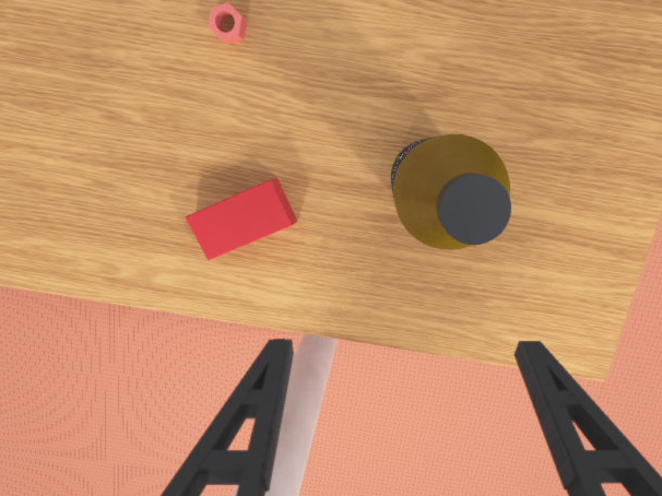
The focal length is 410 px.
In this image, the depth of the block is roughly 36 cm.
Taken left-right from the claw, the block is located 12 cm to the left.
The approach depth from the fingertips to the nut is about 33 cm.
